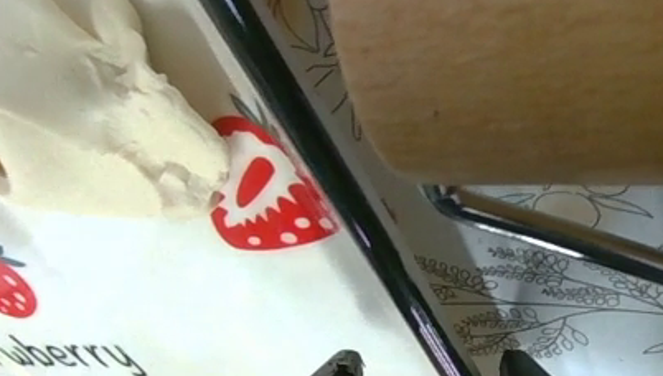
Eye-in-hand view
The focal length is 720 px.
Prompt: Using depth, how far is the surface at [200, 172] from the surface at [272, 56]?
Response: Somewhere around 35mm.

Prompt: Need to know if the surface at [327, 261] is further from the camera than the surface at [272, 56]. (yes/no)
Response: Yes

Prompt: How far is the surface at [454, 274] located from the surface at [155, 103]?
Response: Approximately 64mm.

